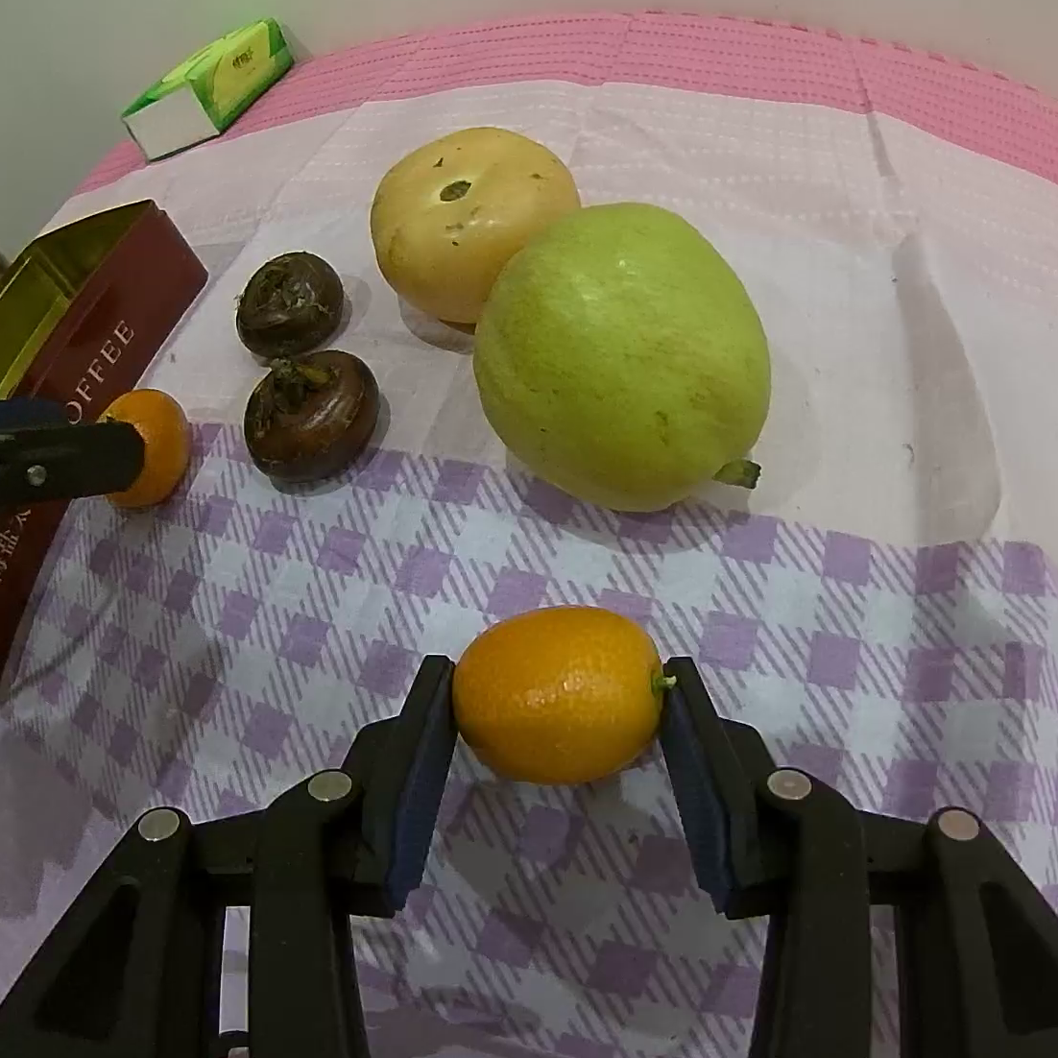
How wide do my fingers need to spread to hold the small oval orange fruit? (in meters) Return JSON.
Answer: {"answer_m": 0.039}
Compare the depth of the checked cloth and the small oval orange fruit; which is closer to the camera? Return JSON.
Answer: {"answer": "small oval orange fruit"}
